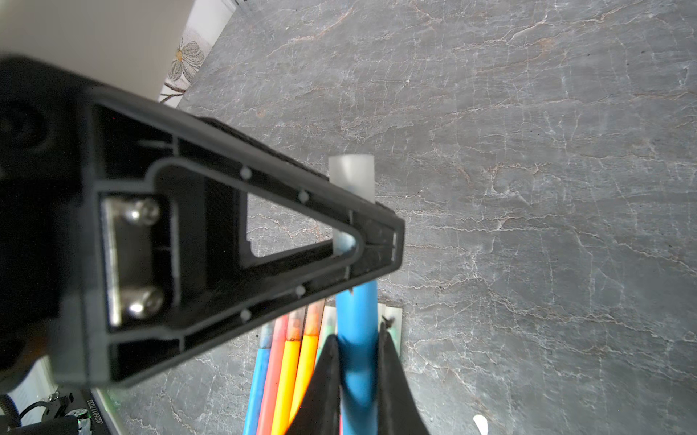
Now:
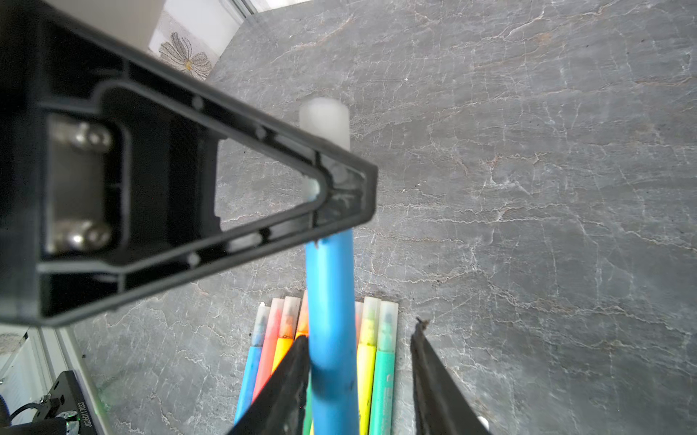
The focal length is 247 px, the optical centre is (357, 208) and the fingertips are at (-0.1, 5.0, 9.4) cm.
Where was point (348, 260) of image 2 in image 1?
[374, 299]
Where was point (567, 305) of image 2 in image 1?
[561, 312]
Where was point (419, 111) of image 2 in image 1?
[421, 115]
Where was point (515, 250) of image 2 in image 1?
[514, 259]
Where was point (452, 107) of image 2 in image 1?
[454, 112]
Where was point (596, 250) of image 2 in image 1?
[590, 261]
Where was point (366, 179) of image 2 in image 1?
[396, 234]
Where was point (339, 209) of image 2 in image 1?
[372, 261]
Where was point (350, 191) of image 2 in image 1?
[382, 245]
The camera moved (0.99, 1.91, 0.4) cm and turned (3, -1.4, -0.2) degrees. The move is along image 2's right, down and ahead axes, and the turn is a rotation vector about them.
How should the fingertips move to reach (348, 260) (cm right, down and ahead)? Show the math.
In image 1: (374, 299)
Lens distortion: small
Without the rotation = (374, 299) rotated by (-3, 1.4, 0.2) degrees = (380, 314)
Shift in y = 314 - 260 = 54 px
Pixels from centre = 314 - 208 = 106 px
Depth = (focal length · move down - pixels from centre · move ahead) / shift = (247 · 1.91 - 106 · 0.4) / 54 = (471.77 - 42.4) / 54 = 429.37 / 54 = 8.0 cm
Right of the camera = (x - centre x) · depth / focal length = (348 - 357) · 8.0 / 247 = -0.3 cm
Down from the camera = (y - centre y) · depth / focal length = (260 - 208) · 8.0 / 247 = 1.7 cm
Offset = (right, down, depth) - fingertips = (-0.3, 1.7, 8.0) - (-0.1, 5.0, 9.4) = (-0.2, -3.3, -1.4) cm
Between the fingers? no
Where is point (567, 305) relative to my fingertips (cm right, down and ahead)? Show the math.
In image 1: (561, 312)
Lens distortion: small
Without the rotation = (561, 312) rotated by (-3, 1.4, 0.2) degrees = (576, 331)
Shift in y = 331 - 305 = 26 px
Pixels from centre = 331 - 208 = 123 px
Depth = (focal length · move down - pixels from centre · move ahead) / shift = (247 · 1.91 - 123 · 0.4) / 26 = (471.77 - 49.2) / 26 = 422.57 / 26 = 16.3 cm
Right of the camera ≈ 13.8 cm
Down from the camera ≈ 6.0 cm
Offset = (right, down, depth) - fingertips = (13.8, 6.0, 16.3) - (-0.1, 5.0, 9.4) = (13.9, 1.0, 6.9) cm
Between the fingers? no
